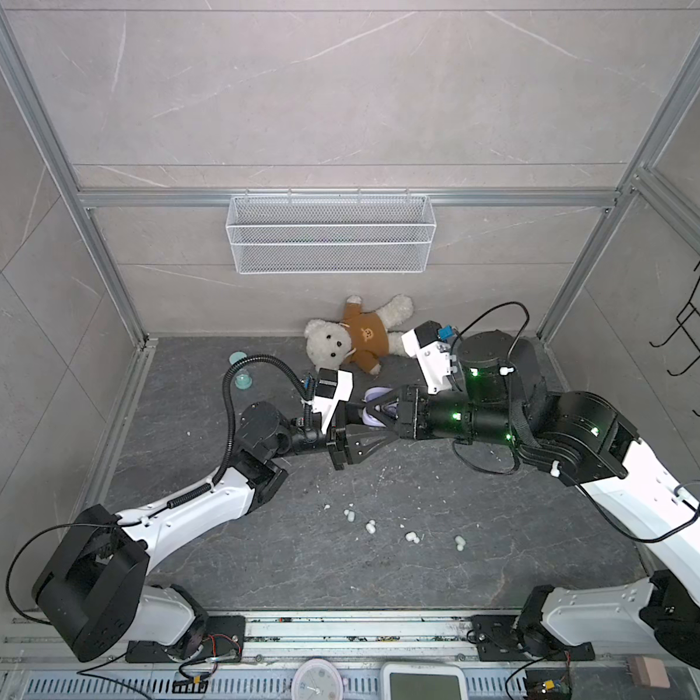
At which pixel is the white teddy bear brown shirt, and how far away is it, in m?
(329, 345), 1.089 m
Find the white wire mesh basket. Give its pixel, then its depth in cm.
(259, 231), 91.9 cm
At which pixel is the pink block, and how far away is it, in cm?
(648, 671), 70.1 cm
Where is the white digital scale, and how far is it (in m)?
(426, 681), 0.681 m
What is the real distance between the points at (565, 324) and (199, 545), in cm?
111.0
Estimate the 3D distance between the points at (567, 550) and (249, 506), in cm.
66.8
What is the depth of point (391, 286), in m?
1.148
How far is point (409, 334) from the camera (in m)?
0.548
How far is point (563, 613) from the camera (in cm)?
61.0
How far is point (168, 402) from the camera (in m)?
1.098
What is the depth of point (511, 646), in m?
0.744
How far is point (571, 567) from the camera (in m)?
0.834
